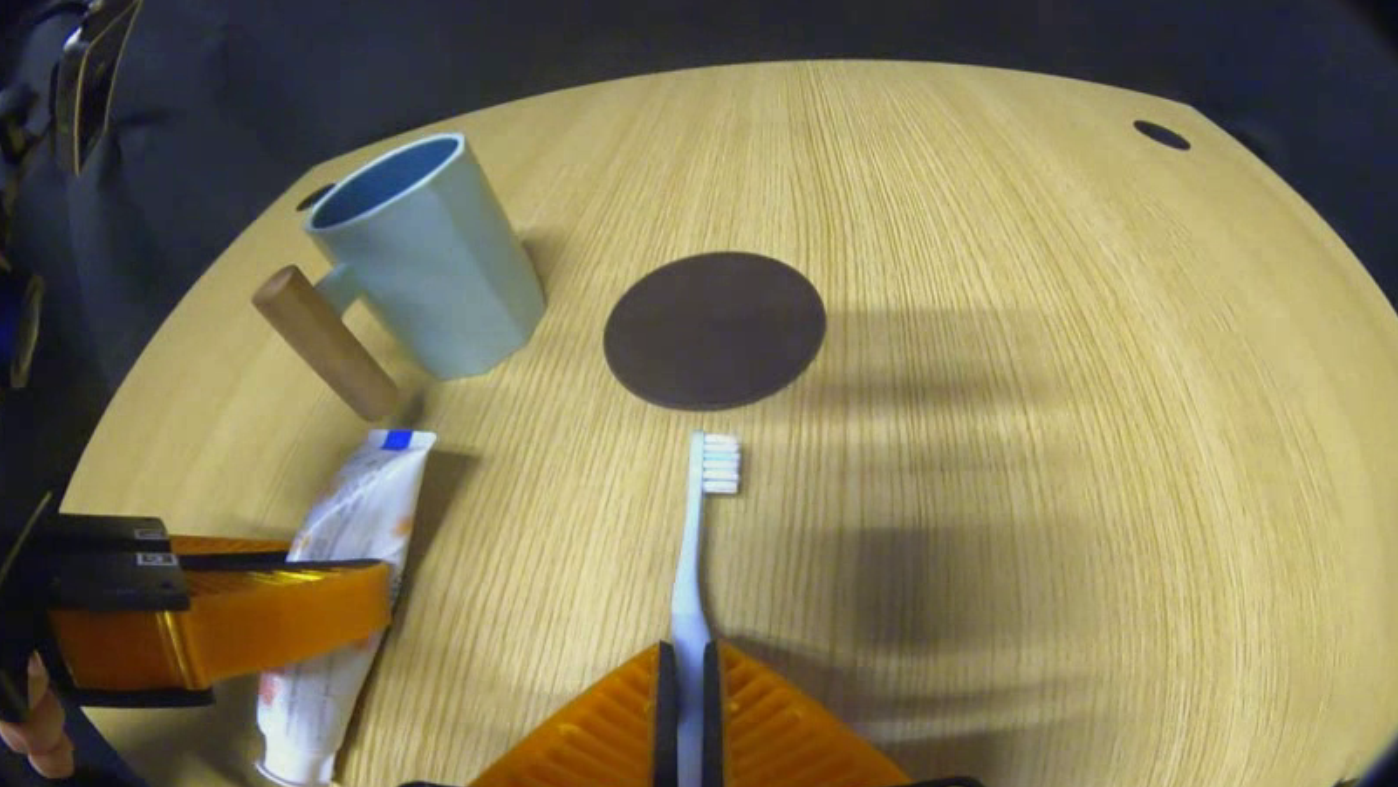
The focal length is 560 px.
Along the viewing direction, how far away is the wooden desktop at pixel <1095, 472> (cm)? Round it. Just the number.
16
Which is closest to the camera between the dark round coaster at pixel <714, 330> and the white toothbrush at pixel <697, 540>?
white toothbrush
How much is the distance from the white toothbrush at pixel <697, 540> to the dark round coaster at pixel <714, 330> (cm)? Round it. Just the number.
10
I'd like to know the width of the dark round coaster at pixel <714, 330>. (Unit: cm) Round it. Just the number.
9
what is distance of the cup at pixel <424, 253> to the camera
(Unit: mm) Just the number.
176
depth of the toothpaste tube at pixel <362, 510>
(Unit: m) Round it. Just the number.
0.16
